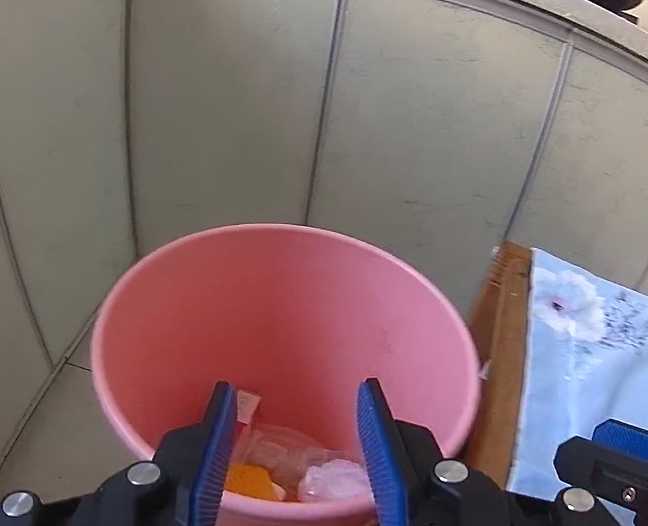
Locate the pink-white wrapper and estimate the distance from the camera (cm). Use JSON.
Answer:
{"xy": [335, 478], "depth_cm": 32.7}

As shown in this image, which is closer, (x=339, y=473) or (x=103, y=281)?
(x=339, y=473)

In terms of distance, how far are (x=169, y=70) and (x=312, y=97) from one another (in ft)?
0.883

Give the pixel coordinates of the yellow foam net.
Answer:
(251, 480)

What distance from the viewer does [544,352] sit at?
27.0 cm

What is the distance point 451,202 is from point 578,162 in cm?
26.8

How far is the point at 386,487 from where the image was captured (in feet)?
0.262

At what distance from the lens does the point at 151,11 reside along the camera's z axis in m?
0.632

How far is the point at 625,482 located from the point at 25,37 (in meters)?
0.684

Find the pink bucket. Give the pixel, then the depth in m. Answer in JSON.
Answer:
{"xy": [282, 314], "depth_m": 0.355}

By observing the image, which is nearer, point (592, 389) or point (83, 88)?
point (592, 389)

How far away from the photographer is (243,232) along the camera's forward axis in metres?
0.315

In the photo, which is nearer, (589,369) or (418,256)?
(589,369)

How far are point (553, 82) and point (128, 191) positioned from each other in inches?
33.50

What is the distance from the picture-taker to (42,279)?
1.902ft

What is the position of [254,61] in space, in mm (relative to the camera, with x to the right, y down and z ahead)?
(-116, -348, 680)

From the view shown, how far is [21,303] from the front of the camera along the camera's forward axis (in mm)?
530

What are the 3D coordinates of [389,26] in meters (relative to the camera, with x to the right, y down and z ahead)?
(0.110, -0.387, 0.623)

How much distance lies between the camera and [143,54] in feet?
2.231

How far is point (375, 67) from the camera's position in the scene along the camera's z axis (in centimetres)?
66.6
